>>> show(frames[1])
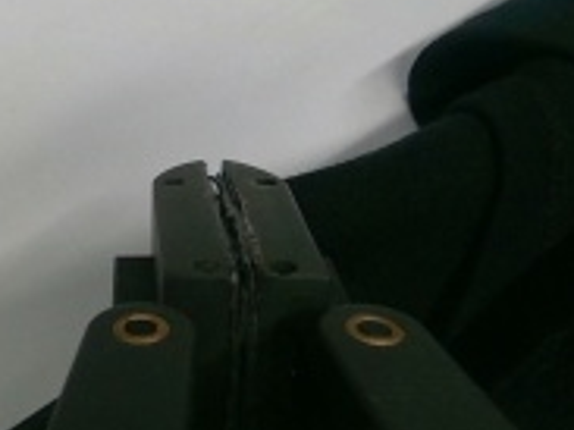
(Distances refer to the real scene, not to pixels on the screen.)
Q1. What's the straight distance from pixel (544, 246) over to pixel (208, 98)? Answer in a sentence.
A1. Pixel (544, 246) and pixel (208, 98) are 0.087 metres apart.

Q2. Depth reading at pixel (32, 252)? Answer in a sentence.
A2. The estimated depth of pixel (32, 252) from the camera is 0.149 metres.

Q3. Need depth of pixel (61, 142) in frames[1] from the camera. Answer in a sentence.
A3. The depth at pixel (61, 142) in frames[1] is 0.163 metres.

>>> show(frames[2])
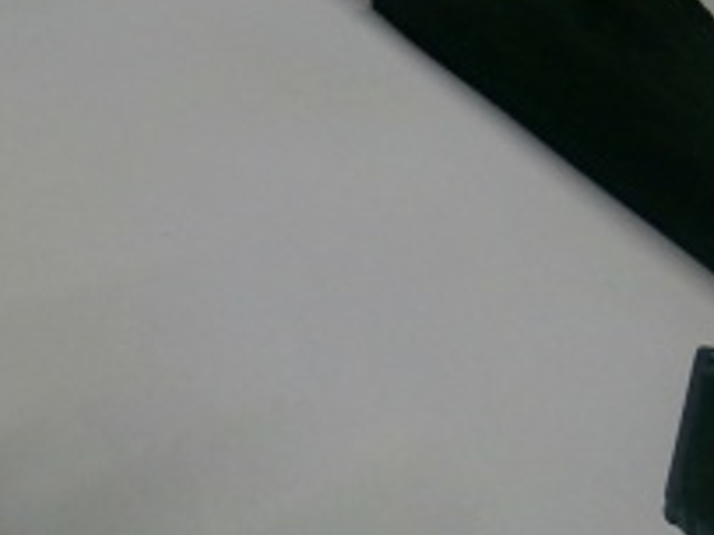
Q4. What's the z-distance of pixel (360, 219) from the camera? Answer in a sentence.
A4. Pixel (360, 219) is at a depth of 0.273 metres.

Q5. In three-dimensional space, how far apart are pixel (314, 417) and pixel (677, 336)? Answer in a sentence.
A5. The actual distance between pixel (314, 417) and pixel (677, 336) is close to 0.149 metres.

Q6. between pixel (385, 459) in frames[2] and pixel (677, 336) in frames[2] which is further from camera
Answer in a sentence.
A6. When pixel (385, 459) in frames[2] and pixel (677, 336) in frames[2] are compared by camera distance, the farther is pixel (677, 336) in frames[2].

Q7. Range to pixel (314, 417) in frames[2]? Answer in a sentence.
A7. The depth of pixel (314, 417) in frames[2] is 0.200 metres.

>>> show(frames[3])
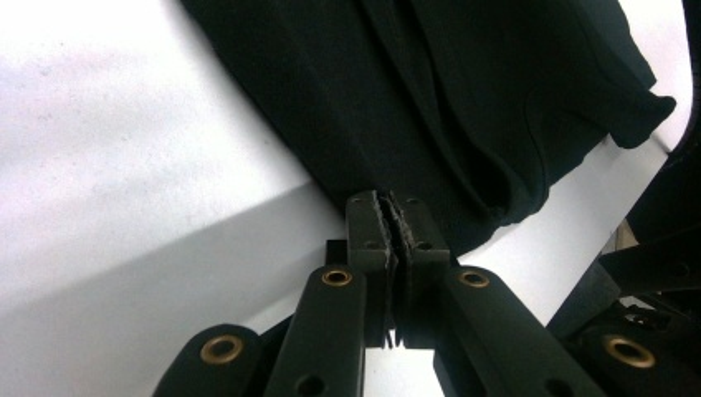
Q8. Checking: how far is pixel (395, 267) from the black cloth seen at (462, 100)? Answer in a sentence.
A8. distance from pixel (395, 267) to the black cloth seen at (462, 100) is roughly 0.113 metres

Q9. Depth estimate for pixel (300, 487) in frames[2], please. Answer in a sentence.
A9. Along the camera's viewing axis, pixel (300, 487) in frames[2] is 0.181 metres out.

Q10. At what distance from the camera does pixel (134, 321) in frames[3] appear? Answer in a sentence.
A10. The distance between the lens and pixel (134, 321) in frames[3] is 0.091 metres.

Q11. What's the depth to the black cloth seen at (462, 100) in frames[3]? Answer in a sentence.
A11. In camera coordinates, the black cloth seen at (462, 100) in frames[3] has a depth of 0.168 metres.

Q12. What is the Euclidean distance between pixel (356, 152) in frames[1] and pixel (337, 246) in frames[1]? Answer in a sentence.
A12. Pixel (356, 152) in frames[1] and pixel (337, 246) in frames[1] are 0.036 metres apart.

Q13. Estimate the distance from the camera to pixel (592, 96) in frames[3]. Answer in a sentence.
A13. The camera is separated from pixel (592, 96) in frames[3] by 0.227 metres.

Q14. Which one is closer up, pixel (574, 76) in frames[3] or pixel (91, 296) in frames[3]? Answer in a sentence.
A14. Measured from the camera, the closer of pixel (574, 76) in frames[3] and pixel (91, 296) in frames[3] is pixel (91, 296) in frames[3].

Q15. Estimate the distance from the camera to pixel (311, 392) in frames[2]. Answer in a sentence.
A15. Pixel (311, 392) in frames[2] sits 0.205 metres from the camera.

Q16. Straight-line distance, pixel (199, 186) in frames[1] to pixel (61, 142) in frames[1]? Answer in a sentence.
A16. The distance separating pixel (199, 186) in frames[1] and pixel (61, 142) in frames[1] is roughly 0.072 metres.

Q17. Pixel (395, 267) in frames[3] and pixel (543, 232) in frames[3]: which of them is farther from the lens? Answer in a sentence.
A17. Out of pixel (395, 267) in frames[3] and pixel (543, 232) in frames[3], the one further from the camera is pixel (543, 232) in frames[3].

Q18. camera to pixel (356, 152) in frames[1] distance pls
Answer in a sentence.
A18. The camera is separated from pixel (356, 152) in frames[1] by 0.183 metres.

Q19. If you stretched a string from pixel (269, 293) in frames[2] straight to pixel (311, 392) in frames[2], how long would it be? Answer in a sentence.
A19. The estimated distance from pixel (311, 392) in frames[2] to pixel (269, 293) in frames[2] is 0.038 metres.

